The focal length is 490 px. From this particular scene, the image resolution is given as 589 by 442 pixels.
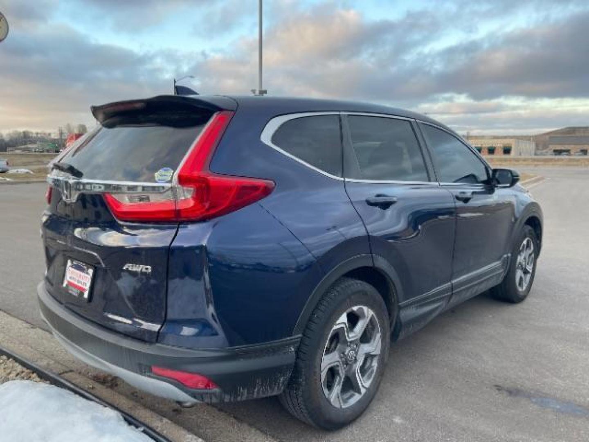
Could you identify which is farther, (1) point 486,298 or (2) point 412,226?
(1) point 486,298

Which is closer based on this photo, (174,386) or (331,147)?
(174,386)

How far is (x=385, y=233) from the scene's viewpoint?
9.53 feet

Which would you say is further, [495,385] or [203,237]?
[495,385]

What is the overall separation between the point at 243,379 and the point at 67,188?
4.41 feet

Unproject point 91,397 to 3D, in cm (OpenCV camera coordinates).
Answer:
(-113, 98, 275)

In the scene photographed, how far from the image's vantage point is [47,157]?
204ft

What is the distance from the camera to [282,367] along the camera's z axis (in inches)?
93.0

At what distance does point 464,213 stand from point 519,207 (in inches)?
52.8

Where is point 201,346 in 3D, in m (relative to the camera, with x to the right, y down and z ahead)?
(-0.41, 0.55, 2.17)

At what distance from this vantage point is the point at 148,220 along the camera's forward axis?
87.5 inches

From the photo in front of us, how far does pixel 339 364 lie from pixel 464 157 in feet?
7.64

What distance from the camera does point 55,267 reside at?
282cm

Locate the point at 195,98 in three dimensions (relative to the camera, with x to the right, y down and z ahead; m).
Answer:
(-0.49, -0.60, 2.43)

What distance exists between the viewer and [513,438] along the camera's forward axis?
8.88 feet

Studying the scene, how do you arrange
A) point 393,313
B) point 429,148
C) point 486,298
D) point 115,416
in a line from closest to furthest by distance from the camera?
point 115,416 → point 393,313 → point 429,148 → point 486,298

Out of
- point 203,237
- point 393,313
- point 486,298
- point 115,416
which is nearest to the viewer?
point 203,237

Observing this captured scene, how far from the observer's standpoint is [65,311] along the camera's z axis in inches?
106

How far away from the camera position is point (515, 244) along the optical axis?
4.77 metres

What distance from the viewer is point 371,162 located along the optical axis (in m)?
3.10

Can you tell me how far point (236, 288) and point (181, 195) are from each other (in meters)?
0.48

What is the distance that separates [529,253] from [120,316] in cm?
434

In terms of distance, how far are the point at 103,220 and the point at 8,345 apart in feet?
6.36
